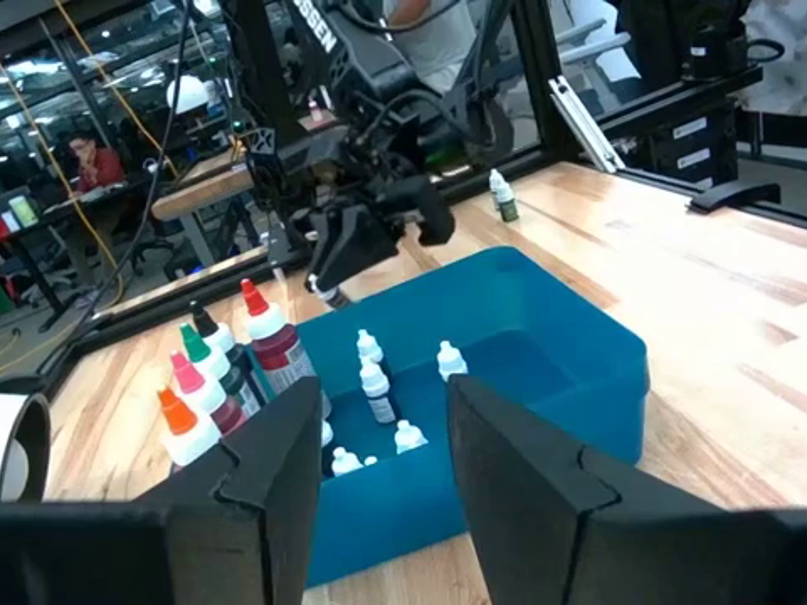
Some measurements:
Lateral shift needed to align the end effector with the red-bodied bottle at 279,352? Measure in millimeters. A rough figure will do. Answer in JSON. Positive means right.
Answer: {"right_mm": -53}
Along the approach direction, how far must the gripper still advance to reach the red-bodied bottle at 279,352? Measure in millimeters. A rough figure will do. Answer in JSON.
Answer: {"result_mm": 254}
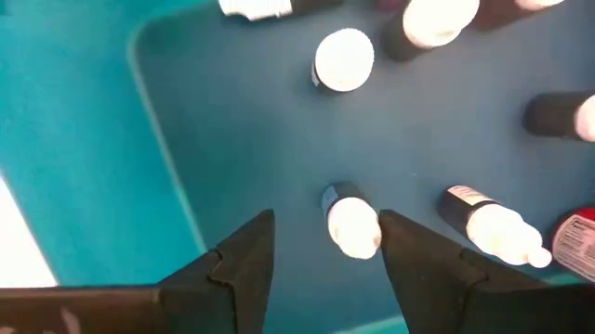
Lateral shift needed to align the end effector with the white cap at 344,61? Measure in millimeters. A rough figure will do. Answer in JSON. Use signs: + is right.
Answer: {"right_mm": 3}
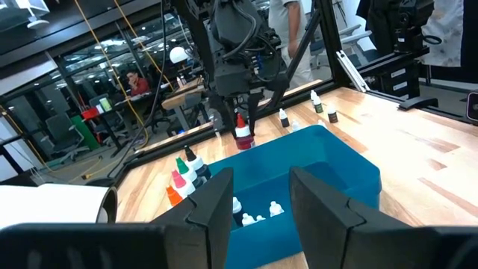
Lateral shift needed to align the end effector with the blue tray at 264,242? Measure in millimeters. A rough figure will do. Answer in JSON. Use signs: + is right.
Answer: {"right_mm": 16}
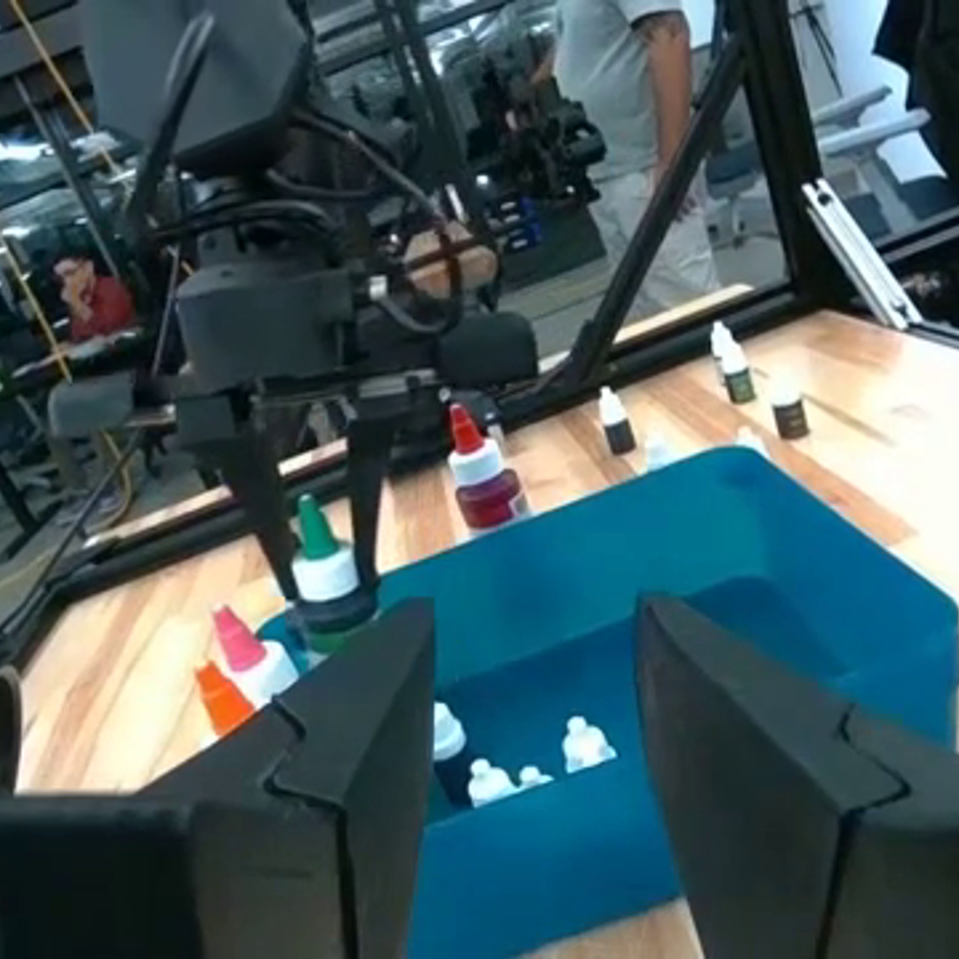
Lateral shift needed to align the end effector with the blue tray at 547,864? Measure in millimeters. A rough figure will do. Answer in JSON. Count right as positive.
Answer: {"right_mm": 16}
